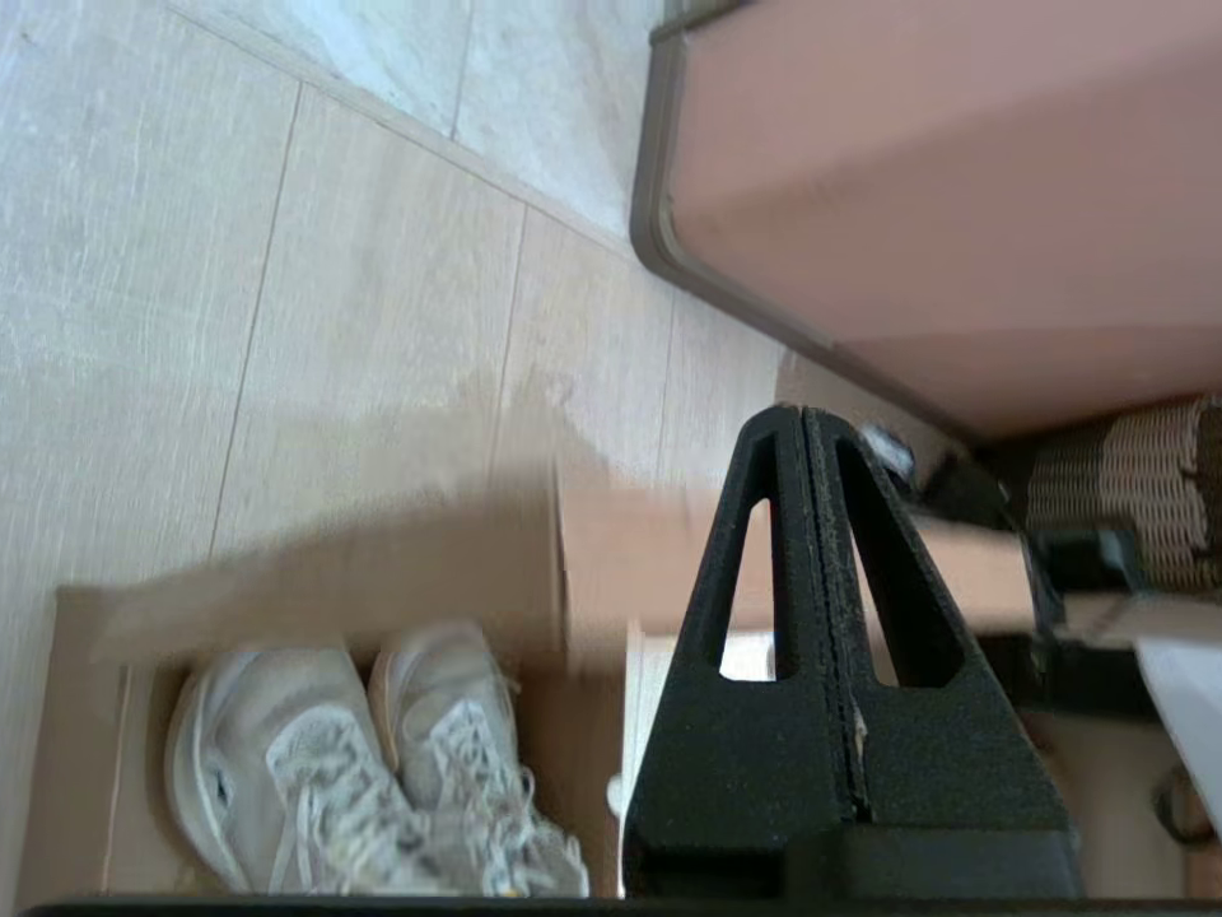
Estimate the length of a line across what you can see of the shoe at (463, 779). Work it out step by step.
Physical size ≈ 7.5 cm
Edges: (410, 802), (517, 756)
Size in the image = √((517 - 410)² + (802 - 756)²) = 116 px
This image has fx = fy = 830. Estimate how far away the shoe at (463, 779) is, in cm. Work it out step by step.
Depth = focal length × physical size / size in the image = 830 × 7.5 / 116 = 53.7 cm
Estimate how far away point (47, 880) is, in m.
0.445
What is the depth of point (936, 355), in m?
1.002
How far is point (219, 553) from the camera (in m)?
0.548
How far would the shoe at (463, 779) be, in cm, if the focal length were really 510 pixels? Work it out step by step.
Depth = focal length × physical size / size in the image = 510 × 7.5 / 116 = 33.0 cm
